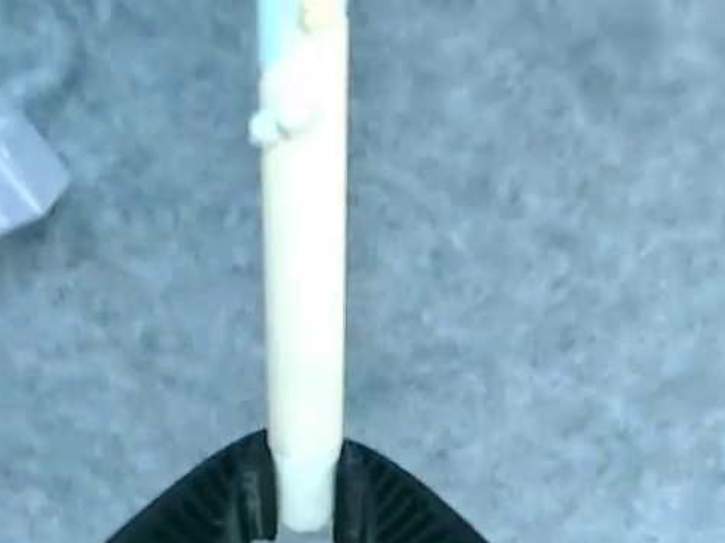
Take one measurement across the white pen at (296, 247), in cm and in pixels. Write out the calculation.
Physical size ≈ 1.3 cm
Opposite edges: (263, 247), (346, 248)
Size in the image = sqrt((346 - 263)^2 + (248 - 247)^2) = 83 px
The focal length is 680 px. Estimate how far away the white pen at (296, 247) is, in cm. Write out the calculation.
Depth = focal length * physical size / size in the image = 680 * 1.3 / 83 = 10.7 cm
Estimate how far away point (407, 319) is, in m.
0.144
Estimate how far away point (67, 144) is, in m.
0.125
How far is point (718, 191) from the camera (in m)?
0.123
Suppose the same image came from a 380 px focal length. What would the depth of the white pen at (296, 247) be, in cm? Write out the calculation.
Depth = focal length * physical size / size in the image = 380 * 1.3 / 83 = 6.0 cm
